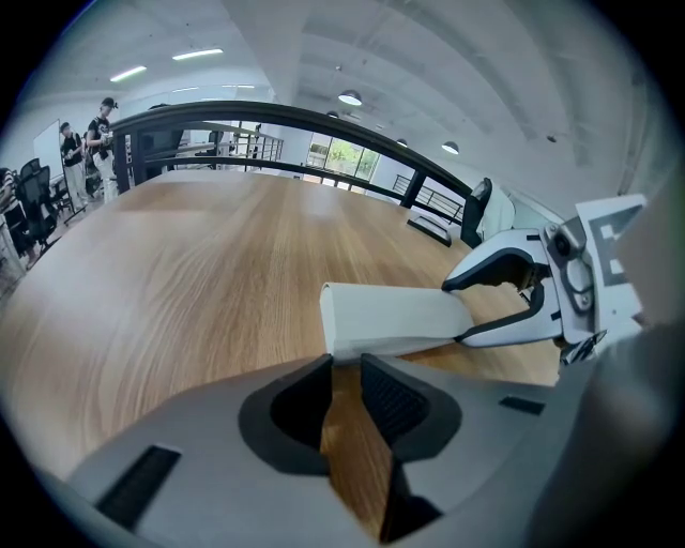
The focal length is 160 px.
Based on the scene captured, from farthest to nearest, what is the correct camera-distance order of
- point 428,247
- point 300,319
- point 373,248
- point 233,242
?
point 428,247
point 373,248
point 233,242
point 300,319

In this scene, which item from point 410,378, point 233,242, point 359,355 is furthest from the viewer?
point 233,242

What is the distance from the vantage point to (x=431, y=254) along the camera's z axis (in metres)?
0.34

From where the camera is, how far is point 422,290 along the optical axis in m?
0.14

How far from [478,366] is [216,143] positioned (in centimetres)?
242.5

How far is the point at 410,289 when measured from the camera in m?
0.14

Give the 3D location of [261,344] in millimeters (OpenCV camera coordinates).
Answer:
(-58, 51, 106)

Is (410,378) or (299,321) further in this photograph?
(299,321)

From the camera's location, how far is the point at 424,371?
0.07 meters

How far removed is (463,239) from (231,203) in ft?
2.92

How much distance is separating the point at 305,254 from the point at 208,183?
0.38 m

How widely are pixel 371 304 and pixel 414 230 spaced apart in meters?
0.40

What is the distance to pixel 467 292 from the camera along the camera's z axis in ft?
0.83

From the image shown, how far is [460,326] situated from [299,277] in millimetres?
173

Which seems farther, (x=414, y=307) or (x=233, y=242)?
(x=233, y=242)

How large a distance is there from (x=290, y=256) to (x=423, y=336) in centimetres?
16.6

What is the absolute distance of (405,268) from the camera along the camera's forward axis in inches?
9.93

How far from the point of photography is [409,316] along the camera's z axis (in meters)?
0.13

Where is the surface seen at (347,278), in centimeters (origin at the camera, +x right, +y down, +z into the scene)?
(0.7, 0.6, 19.0)

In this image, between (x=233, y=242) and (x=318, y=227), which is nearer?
(x=233, y=242)

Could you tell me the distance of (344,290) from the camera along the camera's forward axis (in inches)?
4.98

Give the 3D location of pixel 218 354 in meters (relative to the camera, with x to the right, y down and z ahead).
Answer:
(-0.084, 0.056, 0.088)

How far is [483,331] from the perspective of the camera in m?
0.12
